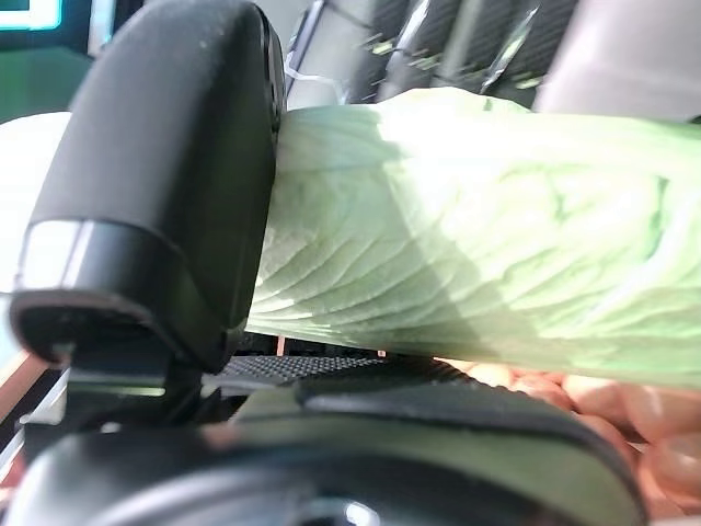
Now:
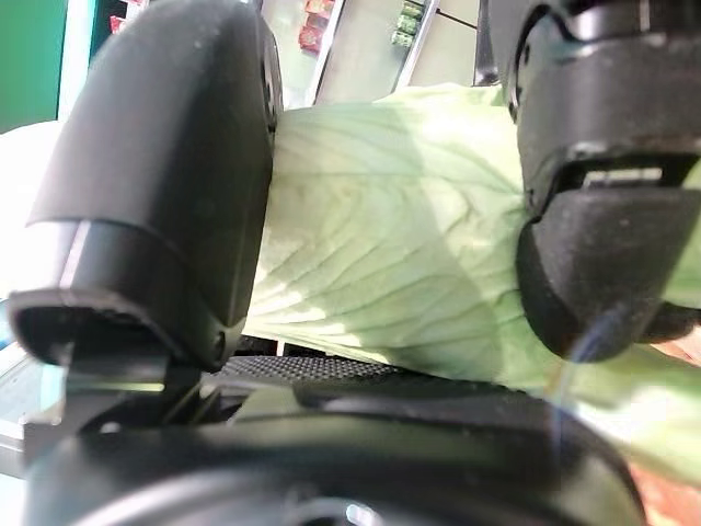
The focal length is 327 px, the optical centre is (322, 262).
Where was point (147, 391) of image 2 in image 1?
moved
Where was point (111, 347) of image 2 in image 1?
on the gripper
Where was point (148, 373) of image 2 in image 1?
moved
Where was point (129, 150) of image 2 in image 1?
moved
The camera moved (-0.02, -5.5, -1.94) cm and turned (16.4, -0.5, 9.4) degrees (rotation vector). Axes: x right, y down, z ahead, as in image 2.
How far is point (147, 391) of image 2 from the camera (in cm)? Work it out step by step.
In image 1: it moved, so can't triangulate
Depth ≈ 5.1 cm
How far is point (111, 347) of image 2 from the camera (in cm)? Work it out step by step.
In image 1: it moves with the camera, so can't triangulate
Depth ≈ 5.1 cm
